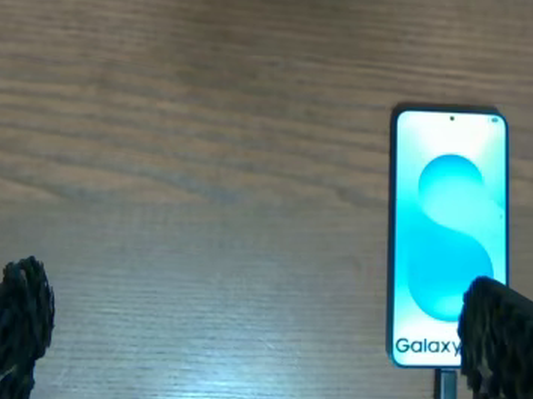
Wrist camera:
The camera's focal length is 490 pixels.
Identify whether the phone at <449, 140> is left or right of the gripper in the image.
Right.
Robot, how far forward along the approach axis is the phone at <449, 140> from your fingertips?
20.3 cm along the approach axis.
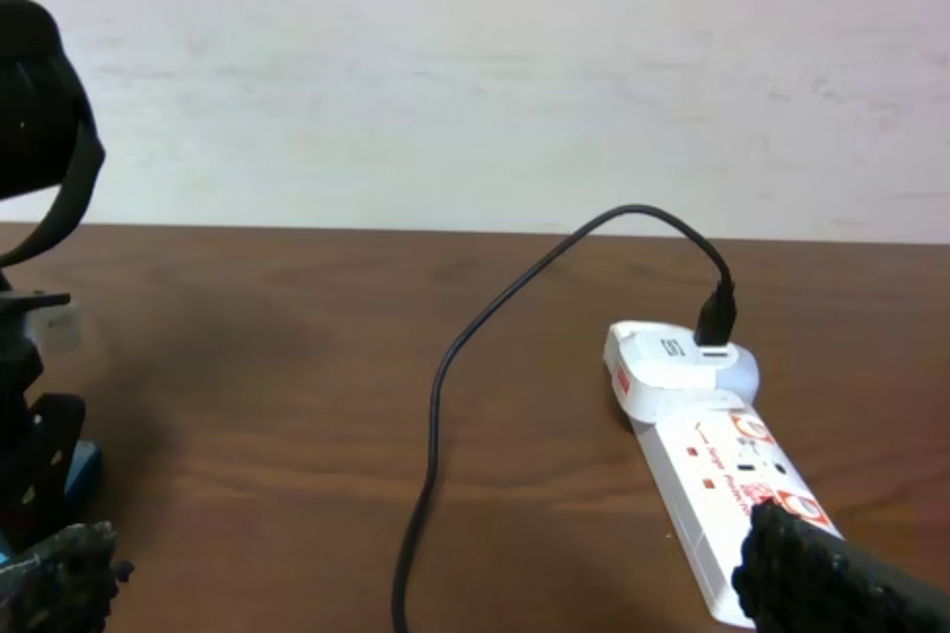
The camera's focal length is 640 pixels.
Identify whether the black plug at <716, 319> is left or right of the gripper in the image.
Right.
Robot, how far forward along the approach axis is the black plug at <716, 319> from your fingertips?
23.0 cm along the approach axis.
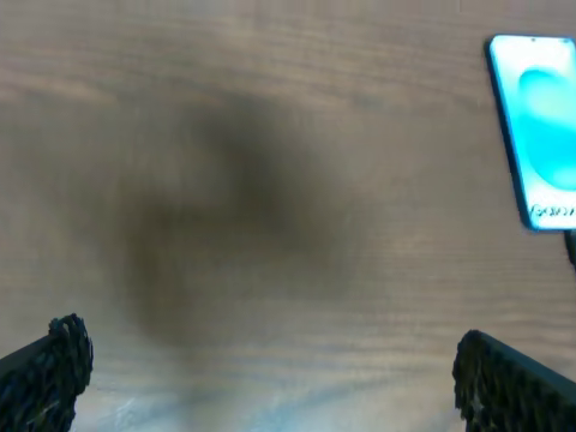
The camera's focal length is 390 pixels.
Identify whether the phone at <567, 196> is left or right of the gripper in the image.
Right.
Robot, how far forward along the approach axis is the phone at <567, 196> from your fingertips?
18.0 cm along the approach axis.
